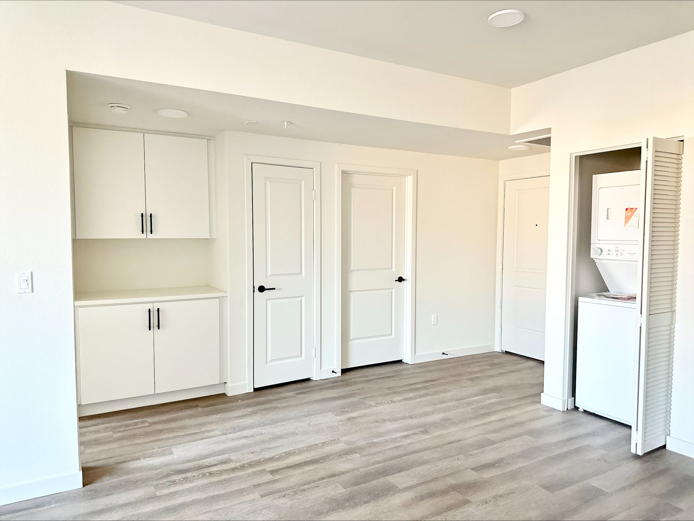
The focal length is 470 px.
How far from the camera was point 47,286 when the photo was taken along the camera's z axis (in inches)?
97.3

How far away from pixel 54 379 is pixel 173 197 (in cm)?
197

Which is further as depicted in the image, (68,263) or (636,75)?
(636,75)

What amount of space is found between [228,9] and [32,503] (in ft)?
9.35

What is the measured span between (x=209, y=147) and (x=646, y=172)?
3.39 metres

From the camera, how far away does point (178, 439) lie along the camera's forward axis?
319 centimetres

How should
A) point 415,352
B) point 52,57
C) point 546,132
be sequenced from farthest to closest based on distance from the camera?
point 415,352 → point 546,132 → point 52,57

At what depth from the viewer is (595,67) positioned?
3520 millimetres

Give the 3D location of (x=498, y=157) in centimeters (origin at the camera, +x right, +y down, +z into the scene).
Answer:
(172, -117, 531)

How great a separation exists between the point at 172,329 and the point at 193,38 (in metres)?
2.24

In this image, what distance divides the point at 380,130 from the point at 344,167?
728 millimetres

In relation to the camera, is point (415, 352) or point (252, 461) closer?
point (252, 461)

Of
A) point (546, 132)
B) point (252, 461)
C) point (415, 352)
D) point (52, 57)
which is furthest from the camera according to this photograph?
point (415, 352)

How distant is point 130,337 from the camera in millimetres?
3699

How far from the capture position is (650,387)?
9.73 ft

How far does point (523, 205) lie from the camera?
5266 mm

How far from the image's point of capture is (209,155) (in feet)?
13.8

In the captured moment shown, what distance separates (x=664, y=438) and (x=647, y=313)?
90 centimetres

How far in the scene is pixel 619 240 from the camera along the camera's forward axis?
136 inches

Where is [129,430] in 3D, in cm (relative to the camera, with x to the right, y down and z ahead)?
(-155, 121, 335)

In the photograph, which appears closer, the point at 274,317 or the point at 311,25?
the point at 311,25

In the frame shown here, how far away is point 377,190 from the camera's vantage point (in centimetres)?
489

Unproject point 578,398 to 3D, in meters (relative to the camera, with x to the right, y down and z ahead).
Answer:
(1.84, 1.10, 3.71)
